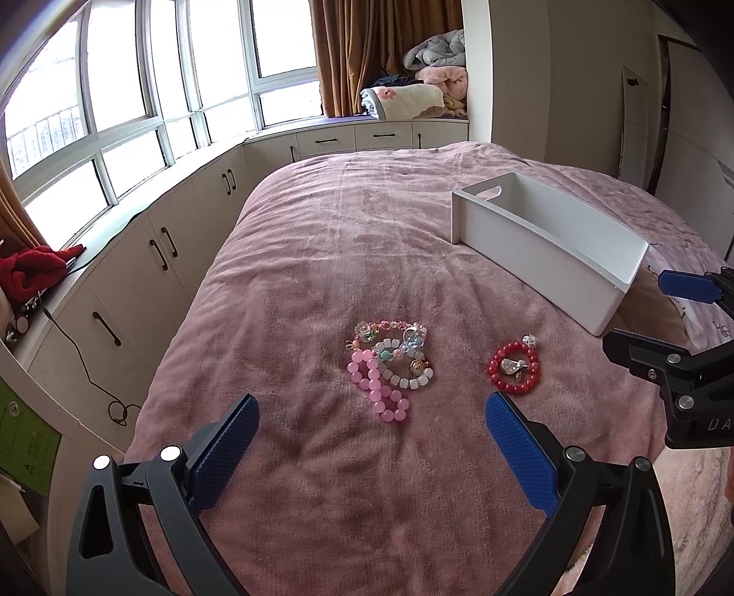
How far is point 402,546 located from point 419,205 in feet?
1.783

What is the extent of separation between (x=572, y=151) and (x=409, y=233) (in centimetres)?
174.0

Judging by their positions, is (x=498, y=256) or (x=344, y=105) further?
(x=344, y=105)

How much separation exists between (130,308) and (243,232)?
479 millimetres

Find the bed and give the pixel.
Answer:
(367, 256)

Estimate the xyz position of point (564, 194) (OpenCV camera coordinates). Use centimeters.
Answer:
(32.5, -20.5, 35.5)

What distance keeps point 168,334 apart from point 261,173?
1237 mm

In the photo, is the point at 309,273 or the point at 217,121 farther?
the point at 217,121

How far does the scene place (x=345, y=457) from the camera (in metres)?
0.230

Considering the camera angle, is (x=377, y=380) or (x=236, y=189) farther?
(x=236, y=189)

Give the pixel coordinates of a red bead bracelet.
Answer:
[513,368]

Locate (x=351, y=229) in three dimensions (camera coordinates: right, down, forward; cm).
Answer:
(-3.3, -15.1, 47.6)

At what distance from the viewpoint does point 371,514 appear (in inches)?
7.72

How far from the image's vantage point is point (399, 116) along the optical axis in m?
1.352

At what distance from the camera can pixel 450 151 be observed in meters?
0.729

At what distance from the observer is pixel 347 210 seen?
1.745ft

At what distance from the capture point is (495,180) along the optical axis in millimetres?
415

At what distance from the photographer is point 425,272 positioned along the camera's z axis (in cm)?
38.8

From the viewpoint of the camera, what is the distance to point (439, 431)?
24.2 centimetres
